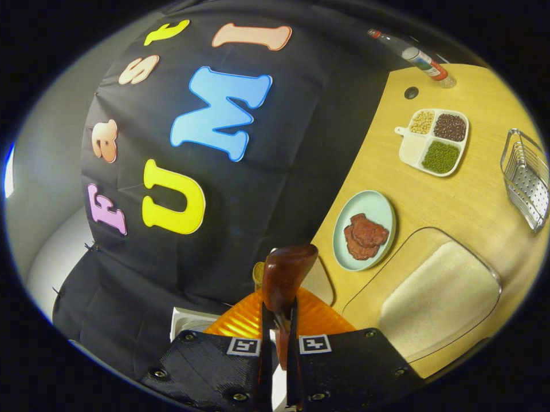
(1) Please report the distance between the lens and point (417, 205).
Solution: 28.7 cm
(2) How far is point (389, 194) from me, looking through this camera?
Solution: 38.2 cm
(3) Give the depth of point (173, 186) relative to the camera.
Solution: 64.7 cm
